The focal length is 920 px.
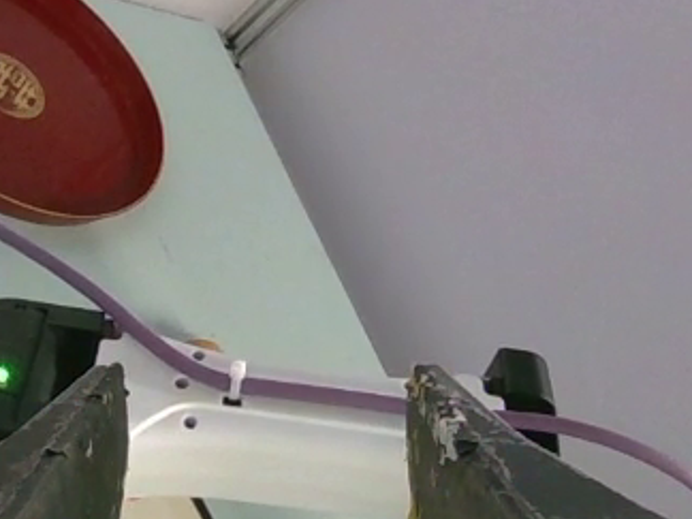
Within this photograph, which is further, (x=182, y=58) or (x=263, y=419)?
(x=182, y=58)

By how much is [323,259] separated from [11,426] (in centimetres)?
68.1

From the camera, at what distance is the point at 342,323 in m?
0.973

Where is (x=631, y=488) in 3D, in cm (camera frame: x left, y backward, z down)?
(-27.3, -91.2, 22.1)

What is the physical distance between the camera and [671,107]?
894 mm

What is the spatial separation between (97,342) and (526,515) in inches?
12.64

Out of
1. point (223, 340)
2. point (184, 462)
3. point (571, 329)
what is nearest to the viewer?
point (184, 462)

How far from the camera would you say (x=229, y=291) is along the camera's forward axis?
2.816 feet

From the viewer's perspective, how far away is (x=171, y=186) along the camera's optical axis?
0.878 m

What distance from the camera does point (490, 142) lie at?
3.255 ft

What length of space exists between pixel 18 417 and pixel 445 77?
754 mm

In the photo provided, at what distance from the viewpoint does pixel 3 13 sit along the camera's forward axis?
0.816m

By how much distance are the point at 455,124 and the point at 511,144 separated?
0.222ft

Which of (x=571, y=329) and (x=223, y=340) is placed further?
(x=571, y=329)

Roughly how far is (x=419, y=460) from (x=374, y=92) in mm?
961

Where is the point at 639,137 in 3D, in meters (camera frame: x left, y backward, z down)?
(-0.280, -0.911, -0.117)

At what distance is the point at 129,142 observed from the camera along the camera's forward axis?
2.789ft

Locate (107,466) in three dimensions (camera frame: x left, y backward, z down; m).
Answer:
(0.034, -0.127, 0.029)

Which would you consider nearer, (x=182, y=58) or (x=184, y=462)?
(x=184, y=462)

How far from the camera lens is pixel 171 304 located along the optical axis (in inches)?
31.21

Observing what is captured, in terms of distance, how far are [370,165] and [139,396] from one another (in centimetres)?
72.8

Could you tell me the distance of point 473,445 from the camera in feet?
0.344

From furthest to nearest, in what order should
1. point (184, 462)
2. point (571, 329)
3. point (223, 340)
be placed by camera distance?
point (571, 329) → point (223, 340) → point (184, 462)
